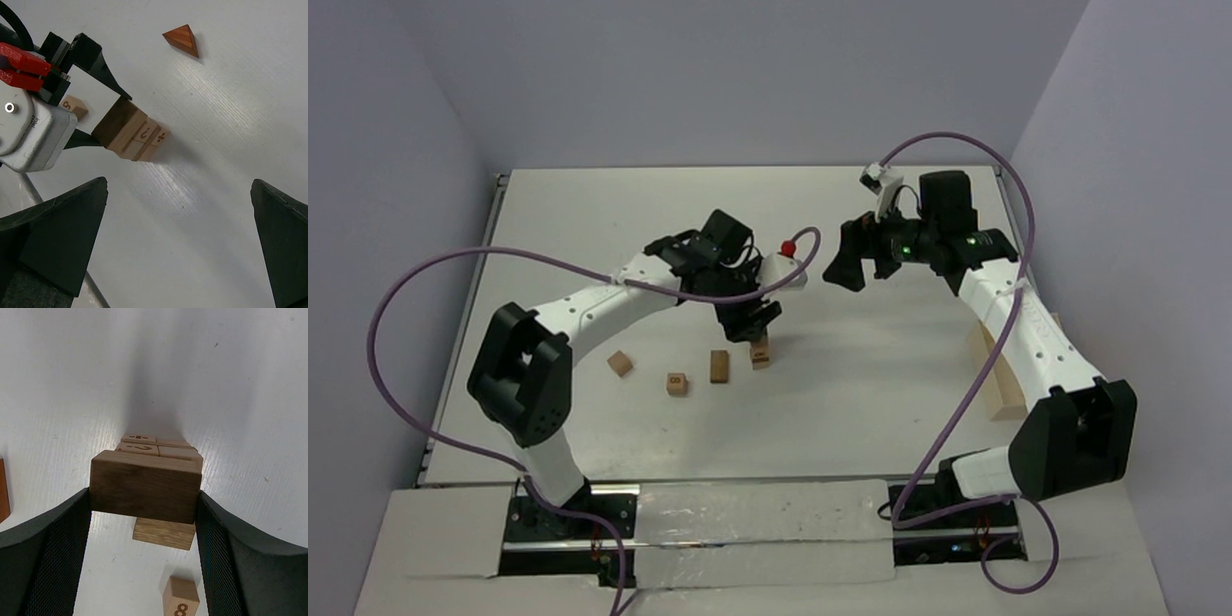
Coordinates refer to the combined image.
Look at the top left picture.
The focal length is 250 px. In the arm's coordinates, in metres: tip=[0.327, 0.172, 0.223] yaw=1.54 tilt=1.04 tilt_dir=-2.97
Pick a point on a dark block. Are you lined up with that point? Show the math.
Dark block: at (115, 125)
Going straight down, the gripper lands at: (234, 185)
Gap right in the picture ≈ -0.118 m
Gap up in the picture ≈ 0.067 m
Picture right, in the arm's axes = (cos(yaw), sin(yaw)) = (cos(1.54), sin(1.54)) = (0.031, 1.000)
Picture up, in the arm's axes = (-sin(yaw), cos(yaw)) = (-1.000, 0.031)
Move = gap right × picture right + gap up × picture up = -0.118 × (0.031, 1.000) + 0.067 × (-1.000, 0.031) = (-0.071, -0.116) m
New position = tip + move = (0.327, 0.172) + (-0.071, -0.116) = (0.256, 0.056) m
Distance to move = √((-0.071)² + (-0.116)²) = 0.136 m
Lined up (within 0.02 m)? 0.136 ≥ 0.02, so no
